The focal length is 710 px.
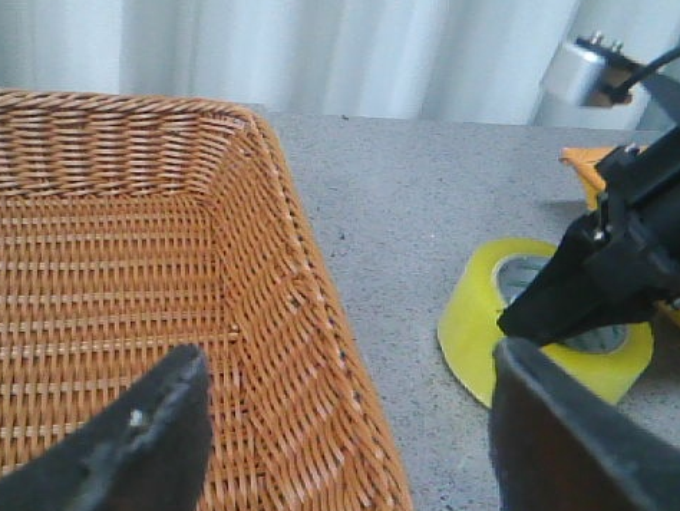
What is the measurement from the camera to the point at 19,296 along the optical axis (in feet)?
1.201

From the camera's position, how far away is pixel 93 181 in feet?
1.468

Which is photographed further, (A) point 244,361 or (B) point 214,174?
(B) point 214,174

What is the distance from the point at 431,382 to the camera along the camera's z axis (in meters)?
0.397

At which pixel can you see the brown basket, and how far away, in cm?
(60, 269), 38.7 cm

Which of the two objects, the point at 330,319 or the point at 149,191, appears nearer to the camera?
the point at 330,319

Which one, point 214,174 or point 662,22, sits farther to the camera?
point 662,22

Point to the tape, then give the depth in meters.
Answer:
(468, 329), 0.388 meters

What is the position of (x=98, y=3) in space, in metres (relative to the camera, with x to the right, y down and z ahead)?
(-0.193, -0.202, 0.564)

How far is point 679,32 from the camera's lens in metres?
0.713

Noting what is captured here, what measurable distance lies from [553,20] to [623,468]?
0.674 meters

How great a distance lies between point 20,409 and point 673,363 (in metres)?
0.377

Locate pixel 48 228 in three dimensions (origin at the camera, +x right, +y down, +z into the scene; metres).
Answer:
(-0.168, -0.015, 0.411)

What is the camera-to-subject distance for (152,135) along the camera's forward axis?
0.448m

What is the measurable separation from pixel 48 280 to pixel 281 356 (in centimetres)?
13.8

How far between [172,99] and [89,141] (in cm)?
5.7

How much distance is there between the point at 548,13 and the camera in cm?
66.8

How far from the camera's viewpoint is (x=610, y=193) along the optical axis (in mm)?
319

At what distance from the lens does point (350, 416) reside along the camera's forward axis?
0.286 m
